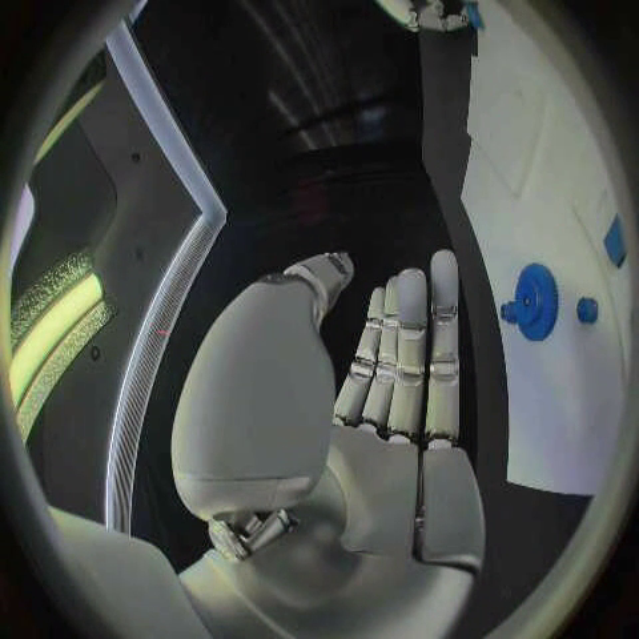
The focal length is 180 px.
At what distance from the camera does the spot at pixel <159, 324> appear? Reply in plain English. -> About 1.023 m from the camera.
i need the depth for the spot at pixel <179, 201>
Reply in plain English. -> The spot at pixel <179, 201> sits about 1.081 m away.
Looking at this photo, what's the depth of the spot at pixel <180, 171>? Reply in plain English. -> Roughly 1.014 m from the viewpoint.
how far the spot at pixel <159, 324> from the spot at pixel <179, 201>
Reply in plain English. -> About 0.797 m.
